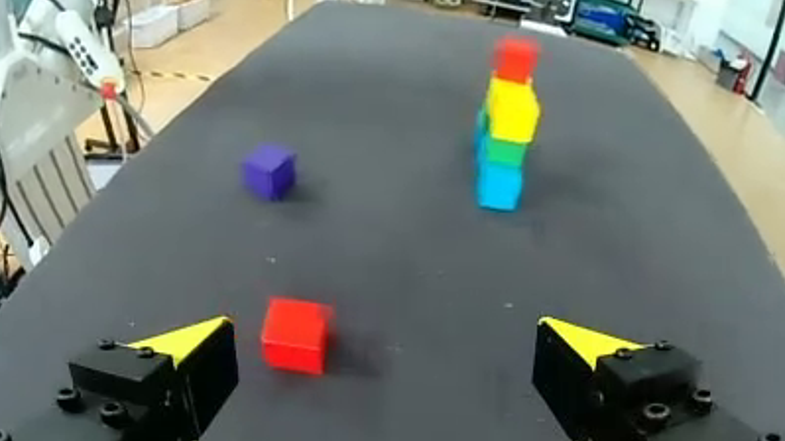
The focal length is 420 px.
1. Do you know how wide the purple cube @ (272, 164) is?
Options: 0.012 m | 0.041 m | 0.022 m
0.041 m
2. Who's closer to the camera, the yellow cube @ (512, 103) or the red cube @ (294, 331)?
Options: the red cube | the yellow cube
the red cube
